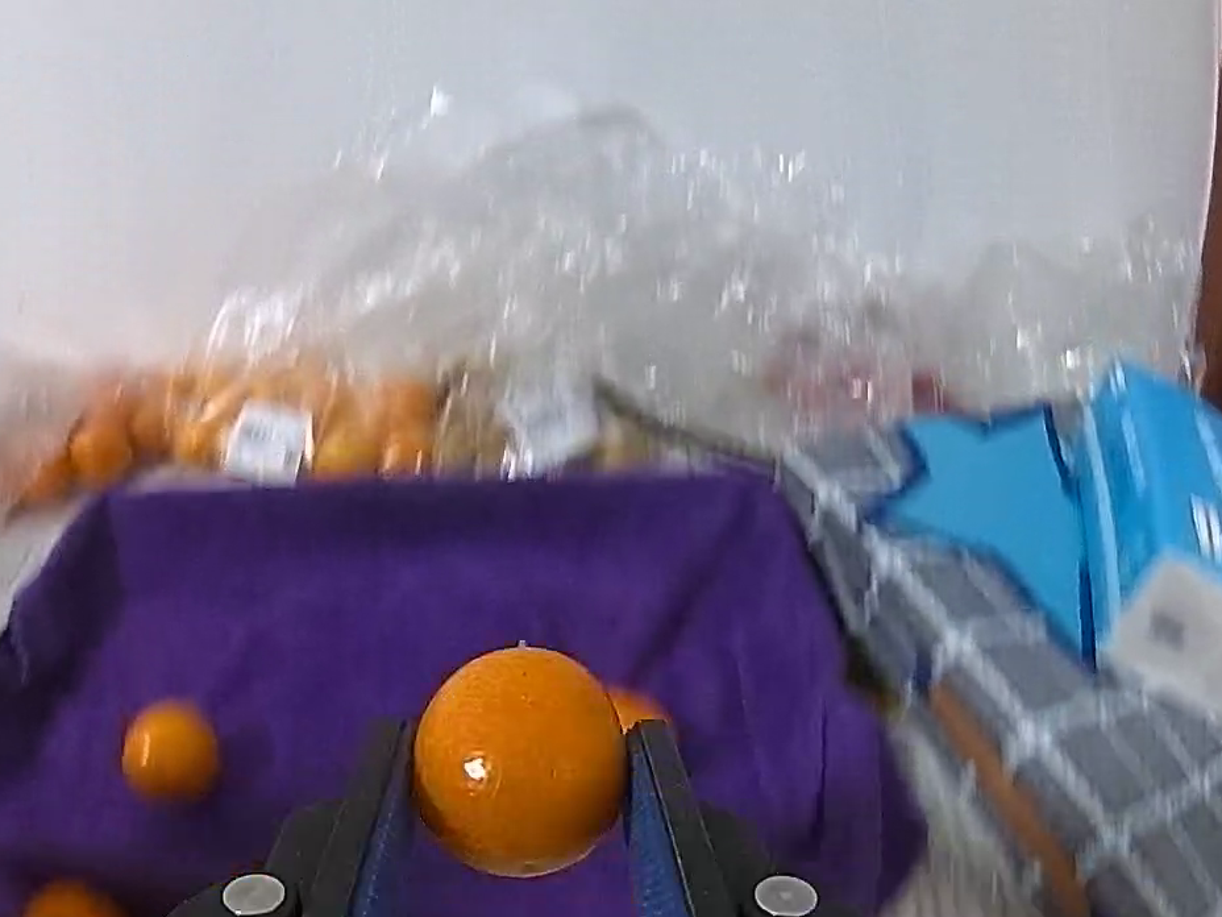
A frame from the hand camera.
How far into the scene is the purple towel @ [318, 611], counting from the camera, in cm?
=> It's about 34.5 cm away.
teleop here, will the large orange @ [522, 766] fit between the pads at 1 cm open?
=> No
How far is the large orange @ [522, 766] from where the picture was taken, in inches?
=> 4.1 in or so.
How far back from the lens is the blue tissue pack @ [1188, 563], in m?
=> About 0.206 m.
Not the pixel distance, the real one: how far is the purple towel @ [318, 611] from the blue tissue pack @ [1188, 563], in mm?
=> Best guess: 344 mm.
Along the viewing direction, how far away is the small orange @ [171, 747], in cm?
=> The depth is 25.3 cm.
